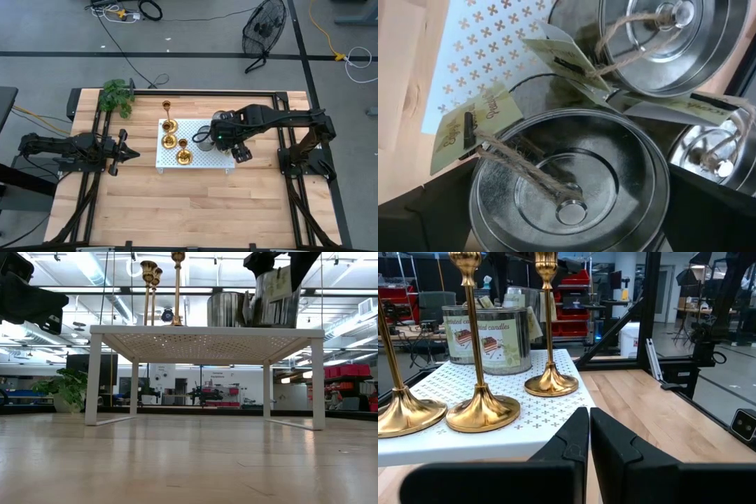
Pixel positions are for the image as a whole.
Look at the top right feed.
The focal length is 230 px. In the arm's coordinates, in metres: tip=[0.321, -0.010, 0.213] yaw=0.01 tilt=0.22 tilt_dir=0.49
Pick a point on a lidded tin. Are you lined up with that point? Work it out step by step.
Lidded tin: at (565, 189)
Going straight down, the gripper lands at: (564, 166)
Gap right in the image ≈ -0.008 m
Gap up in the image ≈ 0.003 m
Image right, in the arm's axes = (cos(yaw), sin(yaw)) = (cos(0.01), sin(0.01)) = (1.000, 0.010)
Image up, in the arm's axes = (-sin(yaw), cos(yaw)) = (-0.010, 1.000)
Move = gap right × image right + gap up × image up = -0.008 × (1.000, 0.010) + 0.003 × (-0.010, 1.000) = (-0.008, 0.003) m
New position = tip + move = (0.321, -0.010) + (-0.008, 0.003) = (0.313, -0.007) m
Distance to move = √((-0.008)² + 0.003²) = 0.009 m
Lined up (within 0.02 m)? 0.009 < 0.02, so yes
